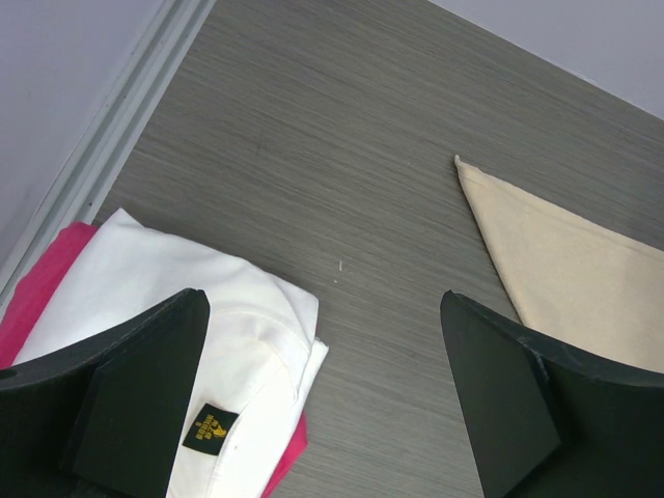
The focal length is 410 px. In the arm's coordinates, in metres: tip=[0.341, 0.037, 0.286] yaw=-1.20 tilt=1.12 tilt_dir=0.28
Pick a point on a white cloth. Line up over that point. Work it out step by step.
White cloth: at (261, 358)
Going straight down, the gripper lands at: (279, 329)
Offset right in the image ≈ -0.014 m
Offset up in the image ≈ -0.024 m
Image right, in the arm's axes = (cos(yaw), sin(yaw)) = (cos(-1.20), sin(-1.20)) = (0.362, -0.932)
Image up, in the arm's axes = (-sin(yaw), cos(yaw)) = (0.932, 0.362)
Move = offset right × image right + offset up × image up = -0.014 × (0.362, -0.932) + (-0.024) × (0.932, 0.362) = (-0.027, 0.004) m
Target = tip + move = (0.341, 0.037) + (-0.027, 0.004) = (0.314, 0.041) m
Length of the move = √((-0.027)² + 0.004²) = 0.027 m
Lined up already (within 0.02 m)? 0.027 ≥ 0.02, so no
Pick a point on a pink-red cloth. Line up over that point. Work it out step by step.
Pink-red cloth: at (35, 289)
Going straight down, the gripper lands at: (279, 329)
Offset right in the image ≈ -0.202 m
Offset up in the image ≈ 0.031 m
Image right, in the arm's axes = (cos(yaw), sin(yaw)) = (cos(-1.20), sin(-1.20)) = (0.362, -0.932)
Image up, in the arm's axes = (-sin(yaw), cos(yaw)) = (0.932, 0.362)
Move = offset right × image right + offset up × image up = -0.202 × (0.362, -0.932) + 0.031 × (0.932, 0.362) = (-0.044, 0.199) m
Target = tip + move = (0.341, 0.037) + (-0.044, 0.199) = (0.297, 0.236) m
Length of the move = √((-0.044)² + 0.199²) = 0.204 m
Lined up already (within 0.02 m)? 0.204 ≥ 0.02, so no
